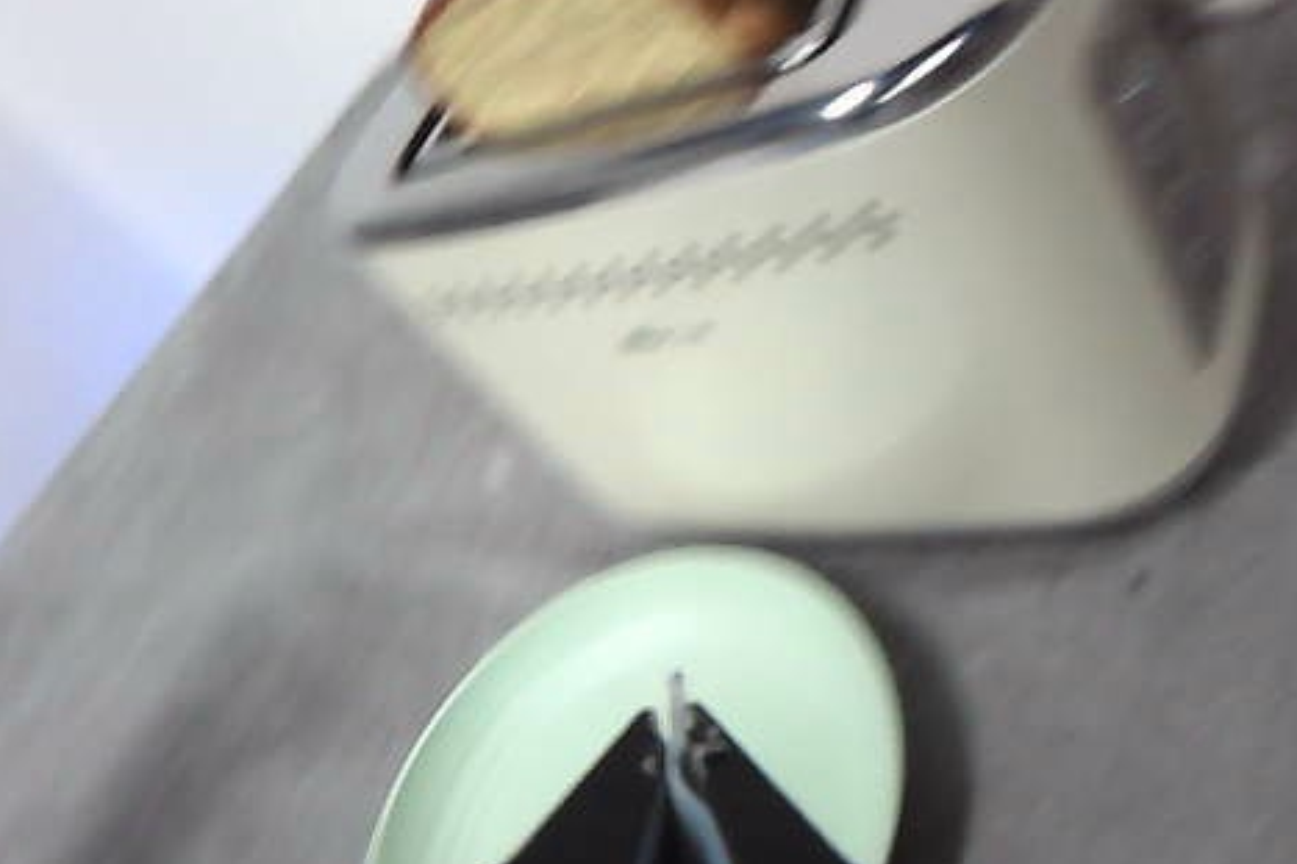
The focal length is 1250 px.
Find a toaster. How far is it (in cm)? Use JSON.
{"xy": [940, 287], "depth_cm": 31.4}
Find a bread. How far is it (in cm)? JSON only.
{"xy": [551, 29], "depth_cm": 32.8}
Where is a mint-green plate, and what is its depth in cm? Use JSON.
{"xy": [773, 648], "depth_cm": 42.3}
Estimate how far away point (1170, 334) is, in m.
0.339
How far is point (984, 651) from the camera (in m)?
0.389
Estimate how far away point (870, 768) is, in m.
0.369
